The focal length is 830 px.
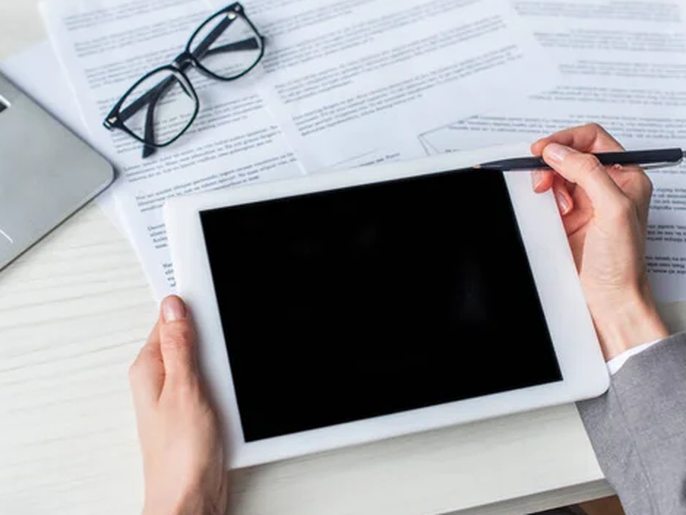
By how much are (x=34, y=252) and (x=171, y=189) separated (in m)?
0.12

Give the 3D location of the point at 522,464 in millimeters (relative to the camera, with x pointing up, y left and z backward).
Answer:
(-152, -132, -609)

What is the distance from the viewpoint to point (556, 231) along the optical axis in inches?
25.1

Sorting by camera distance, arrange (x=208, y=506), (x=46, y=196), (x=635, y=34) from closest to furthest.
(x=208, y=506)
(x=46, y=196)
(x=635, y=34)

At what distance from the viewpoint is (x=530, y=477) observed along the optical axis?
0.60 metres

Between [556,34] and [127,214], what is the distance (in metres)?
0.44

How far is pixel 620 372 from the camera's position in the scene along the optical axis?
0.61 meters

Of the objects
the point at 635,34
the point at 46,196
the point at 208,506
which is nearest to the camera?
the point at 208,506

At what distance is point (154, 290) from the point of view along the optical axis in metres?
0.66

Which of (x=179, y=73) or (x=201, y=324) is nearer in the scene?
(x=201, y=324)

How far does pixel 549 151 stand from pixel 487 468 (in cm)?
24

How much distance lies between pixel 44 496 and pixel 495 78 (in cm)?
52

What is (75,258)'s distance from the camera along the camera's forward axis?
2.20 feet

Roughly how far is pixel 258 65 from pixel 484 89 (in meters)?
0.21

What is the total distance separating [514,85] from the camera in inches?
30.2

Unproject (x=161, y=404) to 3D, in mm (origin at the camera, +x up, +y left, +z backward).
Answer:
(-103, 127, -583)

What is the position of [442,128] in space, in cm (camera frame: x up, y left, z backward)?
(12, -9, -74)

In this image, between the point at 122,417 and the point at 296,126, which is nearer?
the point at 122,417

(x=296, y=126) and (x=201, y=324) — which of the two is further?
(x=296, y=126)

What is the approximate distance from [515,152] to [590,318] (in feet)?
0.46

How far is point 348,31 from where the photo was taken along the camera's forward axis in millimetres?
791

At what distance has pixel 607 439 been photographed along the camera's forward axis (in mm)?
607

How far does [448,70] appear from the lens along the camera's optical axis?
2.54 ft
